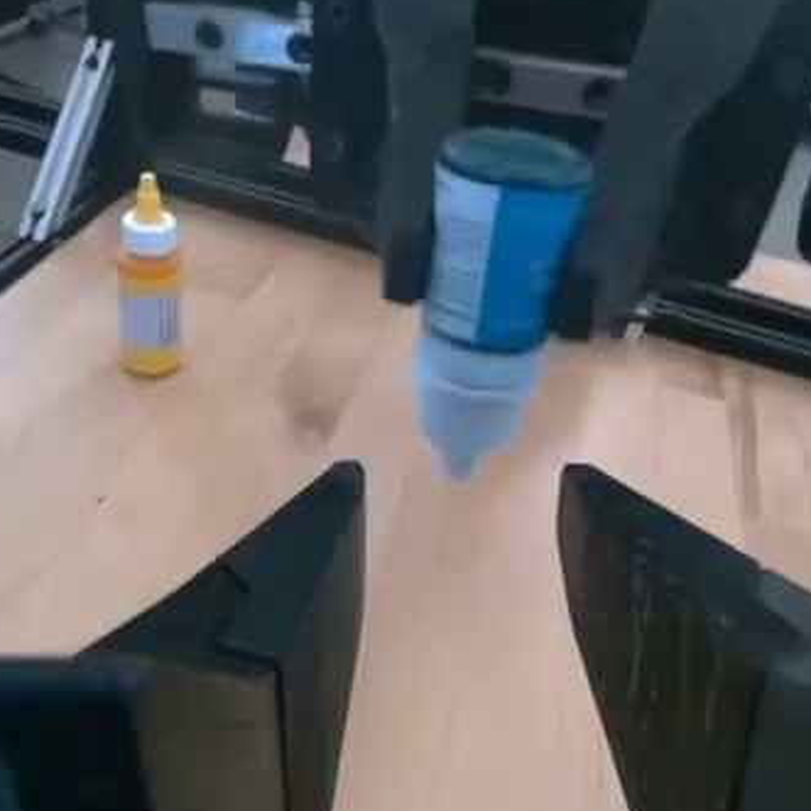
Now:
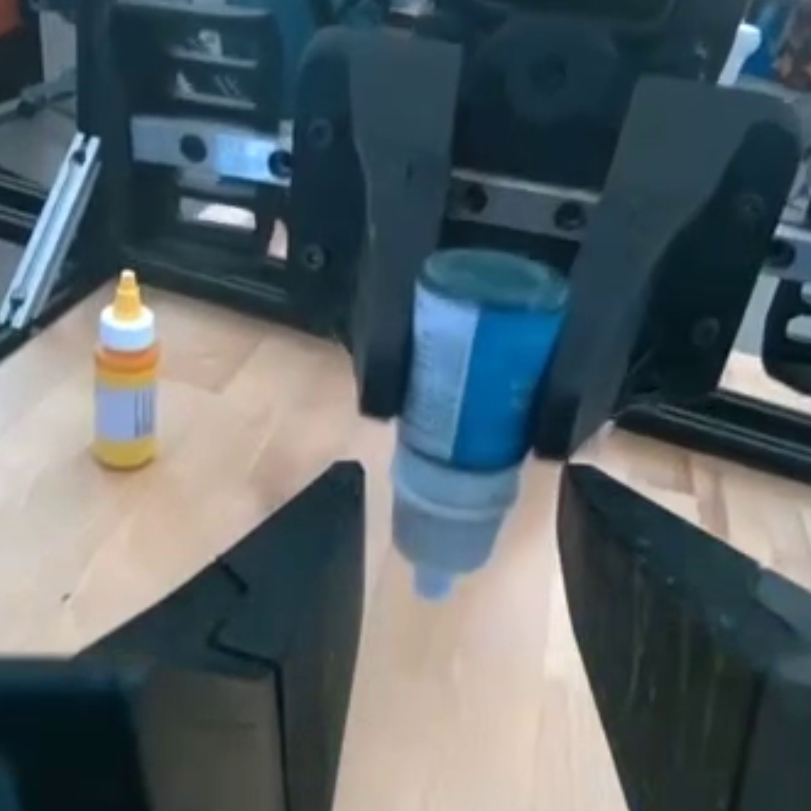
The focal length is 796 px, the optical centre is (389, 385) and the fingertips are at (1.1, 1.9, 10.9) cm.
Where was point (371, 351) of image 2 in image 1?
[395, 235]
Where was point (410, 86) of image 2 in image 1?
out of view
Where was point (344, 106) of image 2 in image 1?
out of view
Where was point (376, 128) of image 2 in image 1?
[396, 5]
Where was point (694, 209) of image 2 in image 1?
[728, 79]
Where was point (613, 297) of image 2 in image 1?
[641, 174]
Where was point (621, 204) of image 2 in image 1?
[650, 76]
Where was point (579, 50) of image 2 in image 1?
out of view
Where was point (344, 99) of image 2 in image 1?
out of view
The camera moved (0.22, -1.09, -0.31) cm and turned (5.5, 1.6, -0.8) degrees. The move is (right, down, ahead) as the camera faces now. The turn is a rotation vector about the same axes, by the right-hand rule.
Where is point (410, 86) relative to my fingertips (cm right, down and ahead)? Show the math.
Same point in image 1: out of view, so can't triangulate
Depth by eye ≈ 15.1 cm
Right of the camera = (x - centre x) × depth / focal length = (410 - 389) × 15.1 / 796 = 0.4 cm
Down from the camera = (y - centre y) × depth / focal length = (86 - 385) × 15.1 / 796 = -5.7 cm
From the fingertips = (right, down, depth) - fingertips = (0.4, -5.7, 15.1) - (1.1, 1.9, 10.9) = (-0.7, -7.6, 4.2) cm
Is that point where the fingertips would close? no
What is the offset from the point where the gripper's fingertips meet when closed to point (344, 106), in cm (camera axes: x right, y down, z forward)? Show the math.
Same point in image 1: out of view, so can't triangulate
Depth by eye ≈ 15.9 cm
Right of the camera = (x - centre x) × depth / focal length = (344 - 389) × 15.9 / 796 = -0.9 cm
Down from the camera = (y - centre y) × depth / focal length = (106 - 385) × 15.9 / 796 = -5.6 cm
From the fingertips = (right, down, depth) - fingertips = (-0.9, -5.6, 15.9) - (1.1, 1.9, 10.9) = (-2.0, -7.5, 5.0) cm
Is that point where the fingertips would close? no
